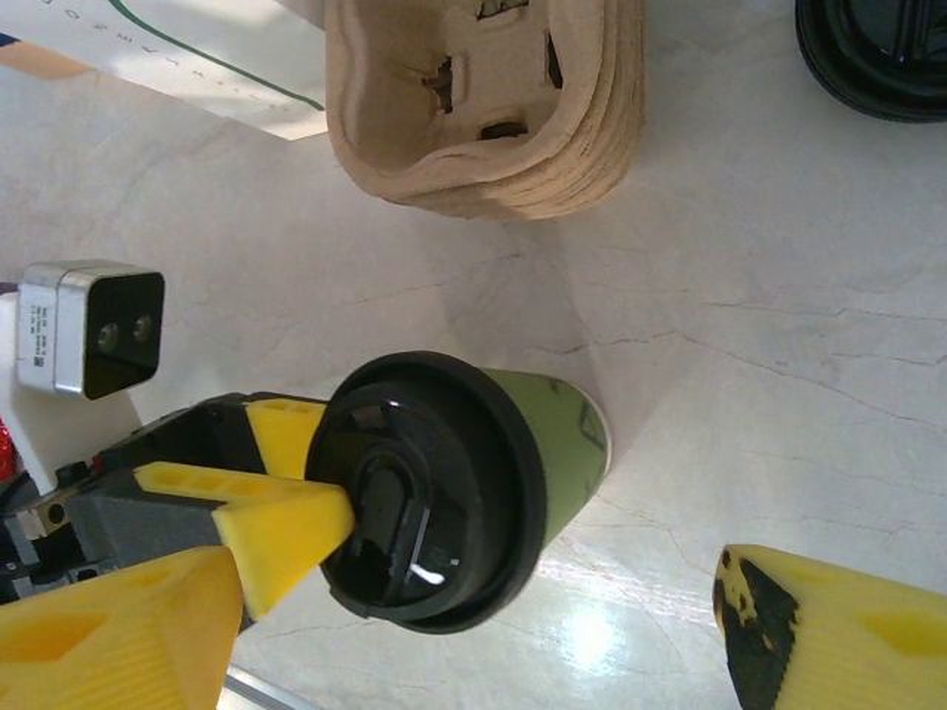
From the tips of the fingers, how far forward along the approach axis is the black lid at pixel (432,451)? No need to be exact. roughly 6 cm
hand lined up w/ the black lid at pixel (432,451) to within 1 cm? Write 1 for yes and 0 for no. 0
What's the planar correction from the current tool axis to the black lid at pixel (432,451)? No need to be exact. left 1 cm, then down 2 cm
